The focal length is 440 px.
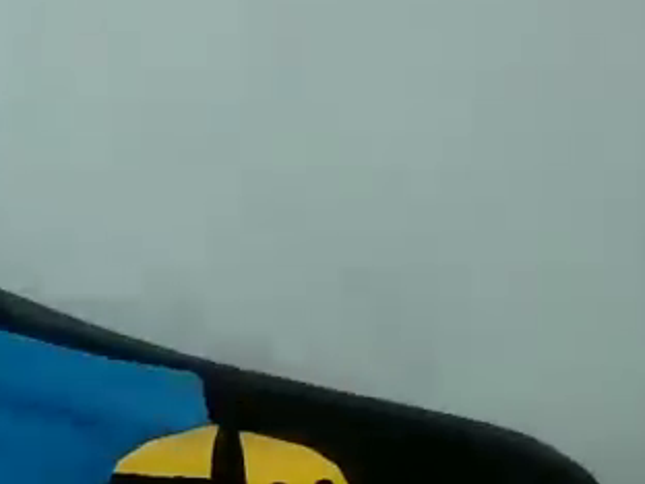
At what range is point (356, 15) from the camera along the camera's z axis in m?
0.157

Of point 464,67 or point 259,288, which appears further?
point 259,288

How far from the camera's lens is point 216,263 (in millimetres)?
184

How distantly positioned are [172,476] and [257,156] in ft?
0.410

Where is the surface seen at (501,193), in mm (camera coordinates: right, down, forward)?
(75, -19, 170)

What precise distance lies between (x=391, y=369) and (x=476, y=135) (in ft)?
0.346

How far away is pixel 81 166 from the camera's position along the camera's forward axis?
17.7 centimetres

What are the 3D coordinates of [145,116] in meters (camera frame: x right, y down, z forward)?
(-0.074, -0.054, 0.171)

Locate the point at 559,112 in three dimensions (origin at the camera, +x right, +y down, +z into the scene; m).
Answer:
(0.103, -0.052, 0.161)

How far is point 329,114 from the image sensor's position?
16.7cm

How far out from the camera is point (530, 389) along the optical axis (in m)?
0.190

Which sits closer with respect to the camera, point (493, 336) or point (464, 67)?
point (464, 67)

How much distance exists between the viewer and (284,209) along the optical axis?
0.581 feet

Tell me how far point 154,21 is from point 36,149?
86mm

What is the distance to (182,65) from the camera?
0.165 m

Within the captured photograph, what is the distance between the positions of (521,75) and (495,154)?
1.39 inches

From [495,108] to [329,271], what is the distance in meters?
0.096

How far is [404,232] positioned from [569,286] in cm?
8.5

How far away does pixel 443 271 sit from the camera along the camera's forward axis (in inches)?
7.06

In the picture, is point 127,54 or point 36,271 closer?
point 127,54

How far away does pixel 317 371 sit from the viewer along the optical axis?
19.1 centimetres
